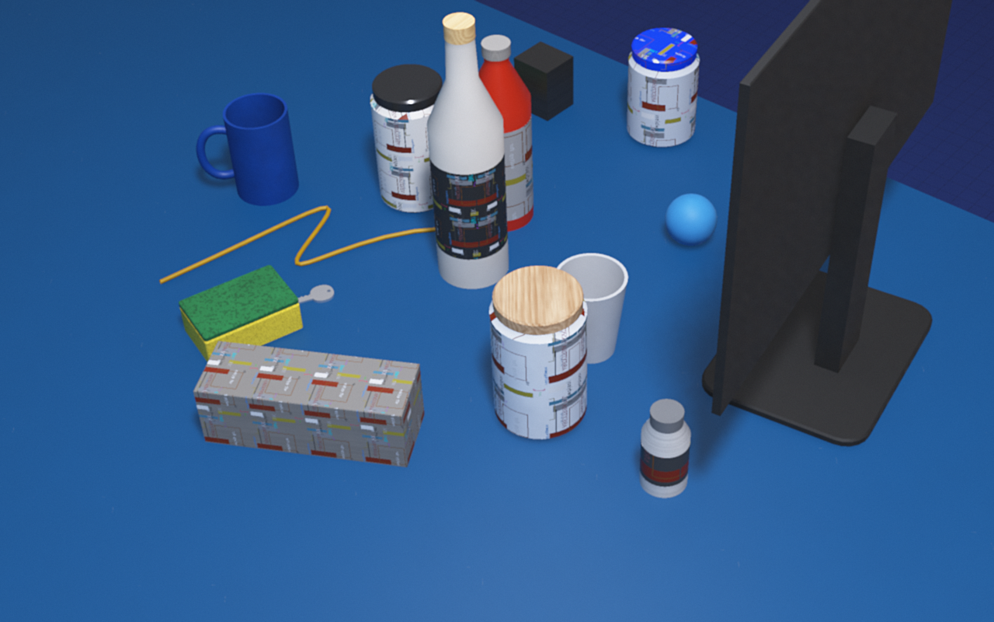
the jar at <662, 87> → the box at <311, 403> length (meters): 0.59
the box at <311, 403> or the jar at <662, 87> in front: box
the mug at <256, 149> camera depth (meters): 1.65
